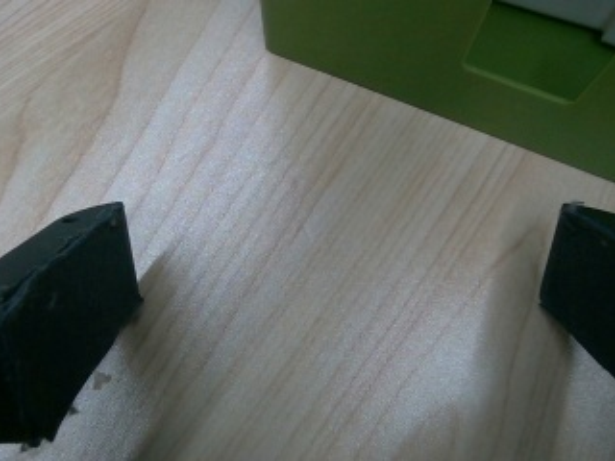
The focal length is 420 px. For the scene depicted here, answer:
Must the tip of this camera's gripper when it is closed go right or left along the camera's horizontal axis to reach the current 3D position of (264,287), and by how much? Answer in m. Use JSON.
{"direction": "left", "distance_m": 0.021}

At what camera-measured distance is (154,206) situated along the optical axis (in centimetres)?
10.6

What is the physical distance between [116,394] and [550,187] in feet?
0.384

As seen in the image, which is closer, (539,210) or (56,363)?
(56,363)

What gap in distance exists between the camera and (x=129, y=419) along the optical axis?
0.087 m

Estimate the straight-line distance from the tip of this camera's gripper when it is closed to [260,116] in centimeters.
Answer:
4.2

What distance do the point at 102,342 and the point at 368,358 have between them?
5.4 centimetres

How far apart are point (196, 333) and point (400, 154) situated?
0.226ft

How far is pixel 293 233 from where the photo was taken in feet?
0.340

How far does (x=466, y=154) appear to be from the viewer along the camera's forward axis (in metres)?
0.113

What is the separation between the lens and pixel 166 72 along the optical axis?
0.399ft

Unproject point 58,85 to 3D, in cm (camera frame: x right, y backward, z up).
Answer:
(-7.1, -11.9, 4.2)

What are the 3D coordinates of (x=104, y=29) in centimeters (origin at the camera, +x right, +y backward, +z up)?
(-6.2, -12.7, 6.1)

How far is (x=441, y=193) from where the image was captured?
0.108 metres

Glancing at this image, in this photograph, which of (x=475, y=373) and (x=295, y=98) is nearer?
(x=475, y=373)

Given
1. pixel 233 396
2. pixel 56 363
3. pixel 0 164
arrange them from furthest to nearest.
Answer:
pixel 0 164
pixel 233 396
pixel 56 363

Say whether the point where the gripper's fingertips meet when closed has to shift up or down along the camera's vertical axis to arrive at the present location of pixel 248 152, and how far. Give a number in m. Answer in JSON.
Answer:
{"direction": "up", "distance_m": 0.023}

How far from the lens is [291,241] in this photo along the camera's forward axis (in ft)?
0.337

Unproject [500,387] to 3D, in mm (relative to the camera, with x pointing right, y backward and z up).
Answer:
(42, -91, -34)

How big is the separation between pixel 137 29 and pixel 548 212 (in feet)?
0.424

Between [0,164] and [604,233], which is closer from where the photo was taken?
[604,233]

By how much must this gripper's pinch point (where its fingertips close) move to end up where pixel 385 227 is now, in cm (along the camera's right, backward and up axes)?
(0.9, 0.7, 0.3)

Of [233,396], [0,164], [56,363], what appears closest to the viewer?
[56,363]

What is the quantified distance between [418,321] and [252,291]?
3.9 centimetres

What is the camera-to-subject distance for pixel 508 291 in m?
0.099

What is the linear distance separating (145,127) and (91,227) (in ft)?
0.176

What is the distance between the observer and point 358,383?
9.1 cm
